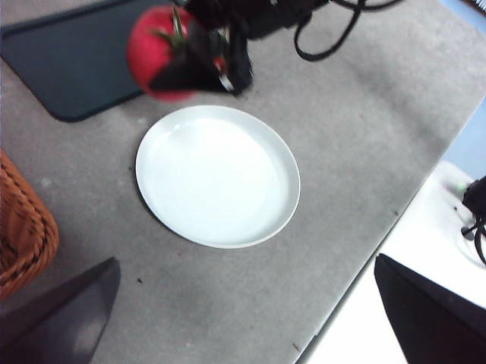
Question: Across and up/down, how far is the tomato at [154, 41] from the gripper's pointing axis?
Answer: 92 mm to the left, 82 mm up.

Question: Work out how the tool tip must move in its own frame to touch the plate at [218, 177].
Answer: 37 mm to the left, 64 mm down, 272 mm forward.

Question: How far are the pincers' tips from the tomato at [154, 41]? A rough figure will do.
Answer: ~284 mm.

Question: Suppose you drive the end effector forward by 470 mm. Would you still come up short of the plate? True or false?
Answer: False.

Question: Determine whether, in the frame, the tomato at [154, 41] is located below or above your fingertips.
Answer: Above.

